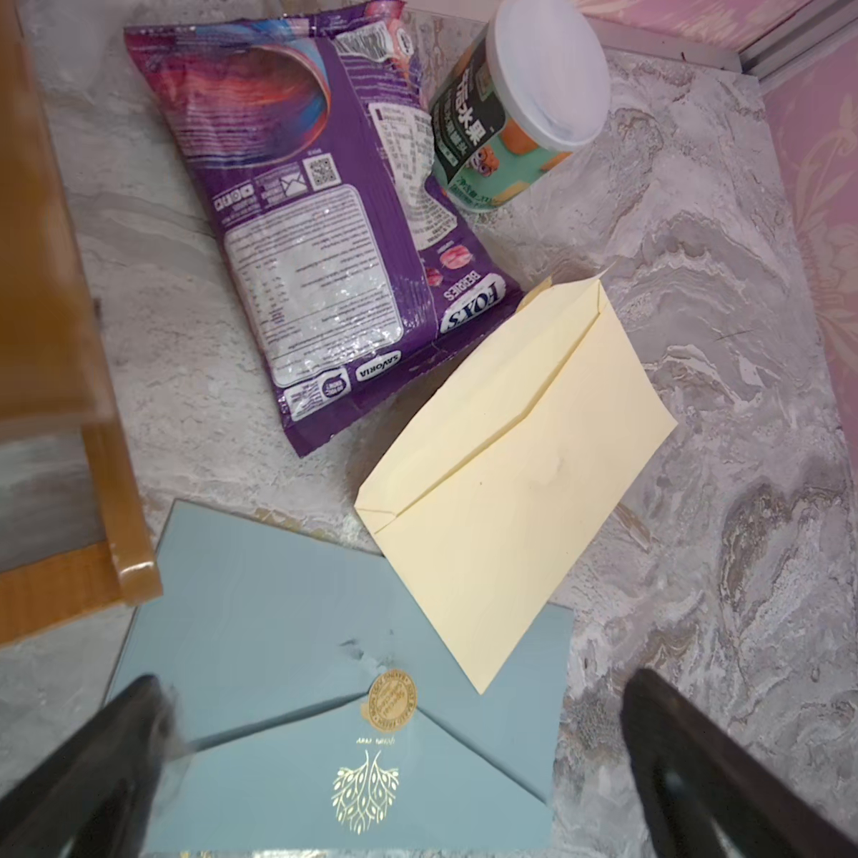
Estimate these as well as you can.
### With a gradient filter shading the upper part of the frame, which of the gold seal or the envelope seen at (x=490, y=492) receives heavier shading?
The envelope.

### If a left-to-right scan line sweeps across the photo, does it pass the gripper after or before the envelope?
Before.

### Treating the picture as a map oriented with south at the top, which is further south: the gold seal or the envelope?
The envelope.

